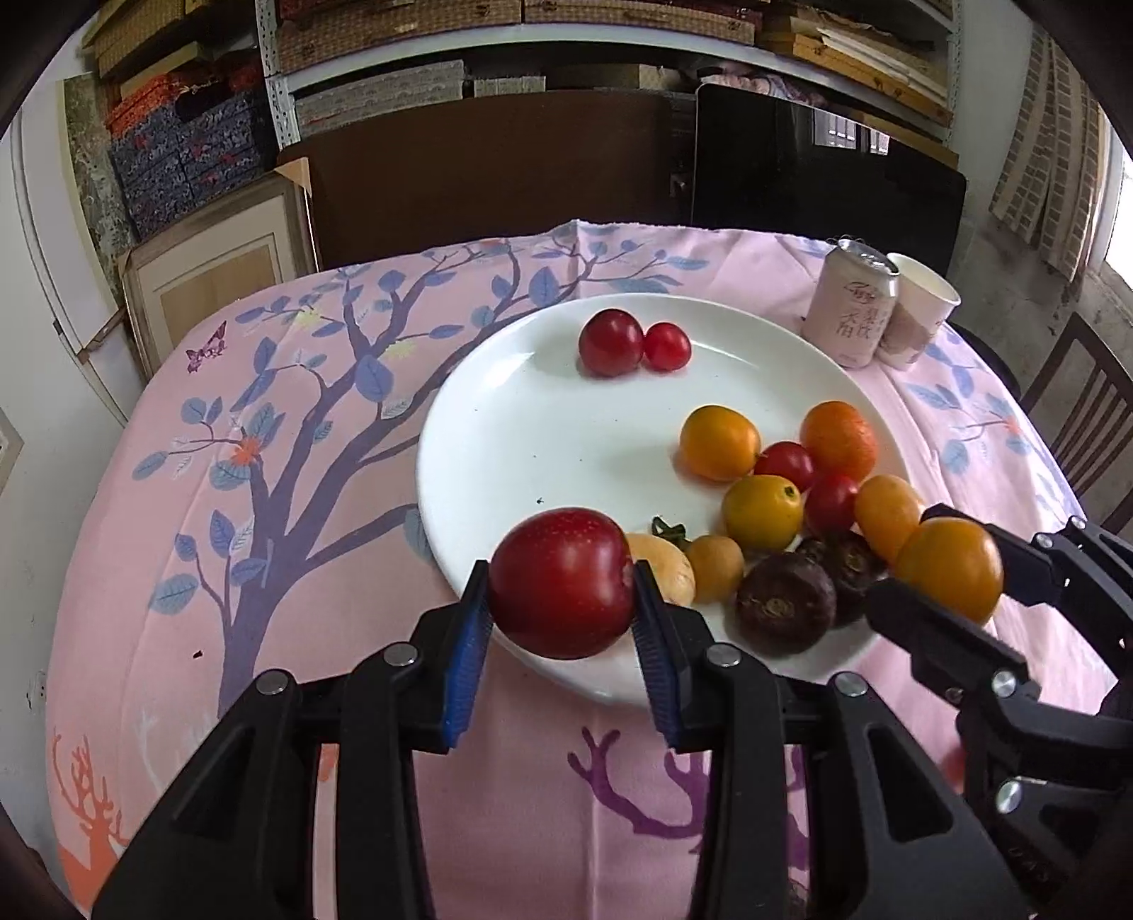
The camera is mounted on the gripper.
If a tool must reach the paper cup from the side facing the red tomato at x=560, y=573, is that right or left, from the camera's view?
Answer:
left
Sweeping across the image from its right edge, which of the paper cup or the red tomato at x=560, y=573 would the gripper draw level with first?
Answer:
the paper cup
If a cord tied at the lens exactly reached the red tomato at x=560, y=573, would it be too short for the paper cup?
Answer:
yes
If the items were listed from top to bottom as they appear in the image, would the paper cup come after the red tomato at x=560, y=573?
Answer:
no
